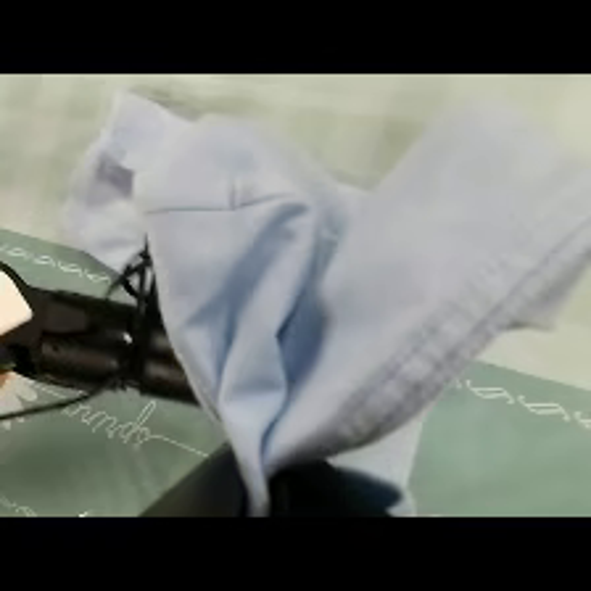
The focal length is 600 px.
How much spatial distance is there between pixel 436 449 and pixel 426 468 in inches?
0.59

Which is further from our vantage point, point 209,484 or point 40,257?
point 40,257

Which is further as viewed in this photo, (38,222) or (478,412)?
(38,222)

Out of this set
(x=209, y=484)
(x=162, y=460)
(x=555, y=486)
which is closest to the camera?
(x=209, y=484)

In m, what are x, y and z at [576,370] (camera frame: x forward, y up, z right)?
(0.390, -0.027, 0.206)

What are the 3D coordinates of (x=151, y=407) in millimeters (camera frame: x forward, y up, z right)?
(520, -67, -90)

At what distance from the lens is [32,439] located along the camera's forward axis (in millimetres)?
570

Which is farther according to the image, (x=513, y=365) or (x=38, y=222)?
(x=38, y=222)

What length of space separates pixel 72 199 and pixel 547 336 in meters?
0.42

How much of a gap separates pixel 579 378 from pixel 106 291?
379 mm

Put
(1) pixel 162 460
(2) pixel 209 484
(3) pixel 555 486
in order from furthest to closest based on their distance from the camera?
1. (1) pixel 162 460
2. (3) pixel 555 486
3. (2) pixel 209 484

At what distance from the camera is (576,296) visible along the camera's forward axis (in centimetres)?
39.4

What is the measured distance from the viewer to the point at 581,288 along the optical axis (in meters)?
0.39

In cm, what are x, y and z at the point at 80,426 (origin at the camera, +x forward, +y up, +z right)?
(54.9, -8.8, -16.0)

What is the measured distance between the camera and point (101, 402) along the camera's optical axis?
0.54m

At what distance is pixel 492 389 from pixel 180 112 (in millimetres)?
348

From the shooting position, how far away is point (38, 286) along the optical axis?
0.58m

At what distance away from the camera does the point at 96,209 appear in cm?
54.9

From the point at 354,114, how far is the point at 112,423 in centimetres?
32.9

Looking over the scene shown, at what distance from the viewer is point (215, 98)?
0.52 m

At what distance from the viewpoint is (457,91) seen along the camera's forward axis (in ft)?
1.43

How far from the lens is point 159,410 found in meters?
0.52

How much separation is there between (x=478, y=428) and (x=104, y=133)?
39.6cm
